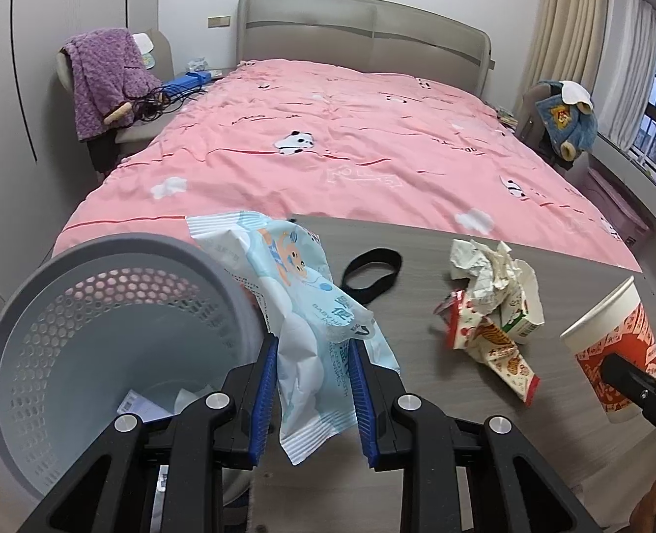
**Question:** Does the red snack wrapper at (490, 344) lie farther from the camera than the crumpled paper at (483, 267)? Reply YES or NO.
**Answer:** NO

**Question:** Does the tabletop at (409, 334) lie farther from the camera than the bed at (335, 147)? Reply YES or NO.
**Answer:** NO

**Question:** Does the surface at (277, 180) lie farther from the camera than the surface at (286, 475)? Reply YES or NO.
**Answer:** YES

**Question:** Does the surface at (288, 322) lie farther from the camera than the small carton at (525, 309)? Reply YES or NO.
**Answer:** NO

**Question:** Does the grey bin at (80, 334) lie farther from the camera than the surface at (528, 178)? Reply YES or NO.
**Answer:** NO

**Question:** Does the surface at (85, 243) lie farther from the camera than the surface at (348, 309)? Reply YES or NO.
**Answer:** YES

**Question:** Work out how far the grey bin at (80, 334) is from the tabletop at (409, 334). Use mm. Just the number.
**Answer:** 350

**Question:** Tell me the distance from the camera to the surface at (485, 86). Use mm. Just the number.
**Answer:** 1949

